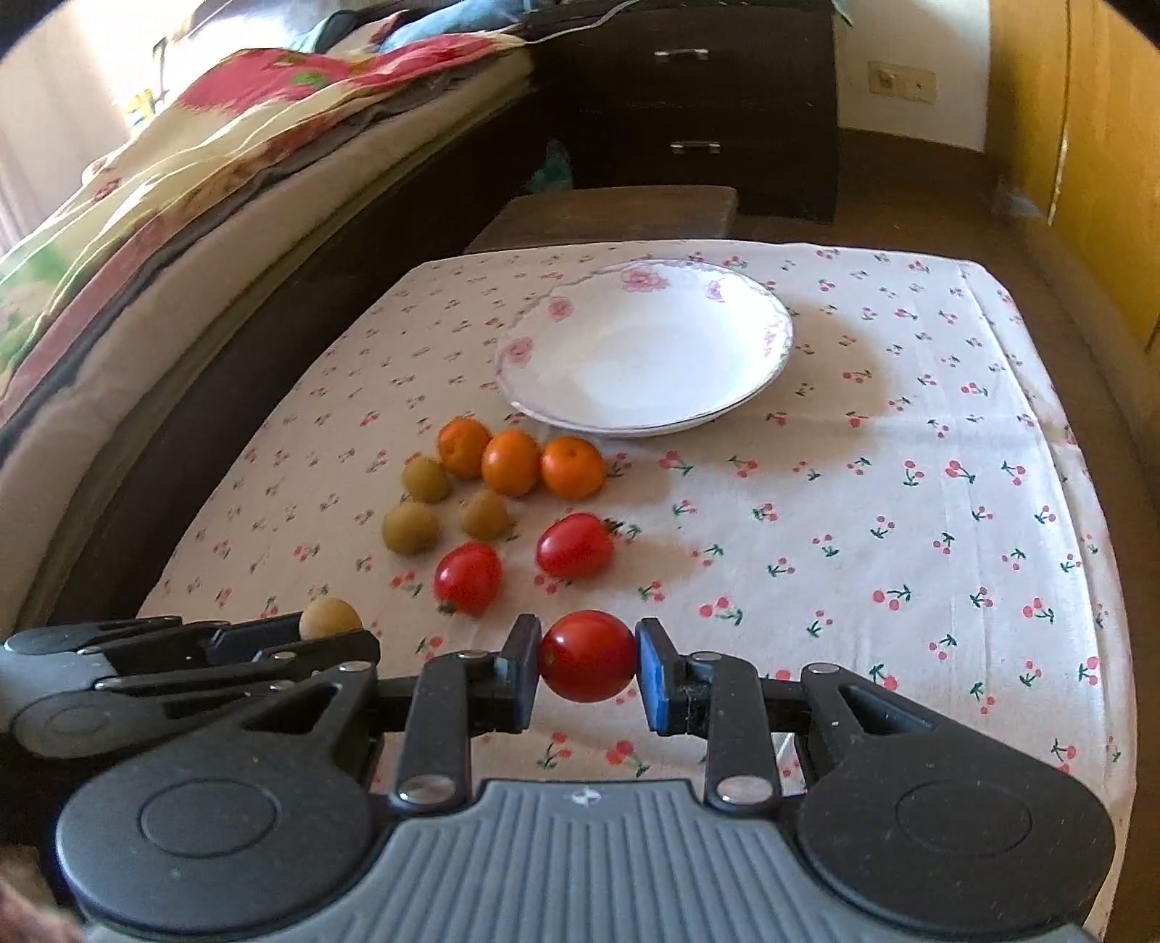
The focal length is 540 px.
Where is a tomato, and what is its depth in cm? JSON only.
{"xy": [589, 650], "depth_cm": 12.5}
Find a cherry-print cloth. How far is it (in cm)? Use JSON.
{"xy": [896, 515], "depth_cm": 23.5}
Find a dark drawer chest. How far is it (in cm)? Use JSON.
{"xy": [670, 93], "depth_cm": 76.5}
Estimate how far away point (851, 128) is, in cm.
96.4
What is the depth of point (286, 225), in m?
0.40
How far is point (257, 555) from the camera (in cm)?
29.8
